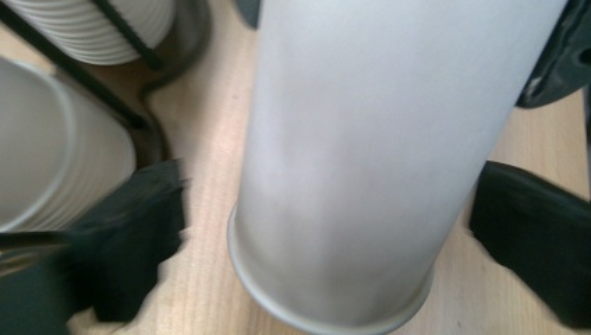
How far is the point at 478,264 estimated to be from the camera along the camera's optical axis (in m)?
0.170

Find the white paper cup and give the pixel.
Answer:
(363, 161)

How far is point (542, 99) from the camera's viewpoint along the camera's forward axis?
0.053m

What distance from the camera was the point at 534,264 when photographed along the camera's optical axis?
65 mm

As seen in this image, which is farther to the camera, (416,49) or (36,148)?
(36,148)

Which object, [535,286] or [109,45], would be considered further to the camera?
[109,45]

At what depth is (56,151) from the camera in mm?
114

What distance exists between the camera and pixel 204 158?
0.182 meters

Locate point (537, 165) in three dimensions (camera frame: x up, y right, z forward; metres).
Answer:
(0.001, 0.148, 0.183)

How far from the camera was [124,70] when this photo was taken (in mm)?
181

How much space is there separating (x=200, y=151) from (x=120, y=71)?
0.067m

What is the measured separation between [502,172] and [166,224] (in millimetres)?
83

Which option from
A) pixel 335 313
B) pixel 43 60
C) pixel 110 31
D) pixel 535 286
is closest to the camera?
pixel 535 286

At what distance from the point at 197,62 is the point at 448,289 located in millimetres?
203

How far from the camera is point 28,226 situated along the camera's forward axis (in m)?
0.116

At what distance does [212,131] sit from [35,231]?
0.098 meters

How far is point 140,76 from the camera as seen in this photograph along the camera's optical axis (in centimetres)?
18.0

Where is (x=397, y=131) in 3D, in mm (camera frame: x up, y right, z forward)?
(6, 17, 49)
